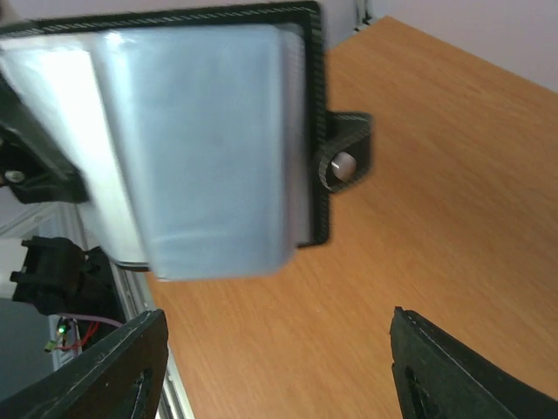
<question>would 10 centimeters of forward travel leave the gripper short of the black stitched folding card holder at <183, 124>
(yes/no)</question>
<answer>no</answer>
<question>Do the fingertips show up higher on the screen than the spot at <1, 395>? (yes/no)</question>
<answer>yes</answer>
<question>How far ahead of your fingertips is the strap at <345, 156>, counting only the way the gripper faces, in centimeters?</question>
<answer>5.6 centimeters</answer>
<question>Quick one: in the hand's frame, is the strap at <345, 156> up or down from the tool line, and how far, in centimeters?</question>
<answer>3.2 centimeters up</answer>
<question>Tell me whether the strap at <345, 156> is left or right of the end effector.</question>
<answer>right</answer>
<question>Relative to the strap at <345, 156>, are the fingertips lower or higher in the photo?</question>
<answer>lower</answer>
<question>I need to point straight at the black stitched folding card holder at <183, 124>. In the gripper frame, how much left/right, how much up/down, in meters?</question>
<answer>0.034 meters left and 0.046 meters up</answer>
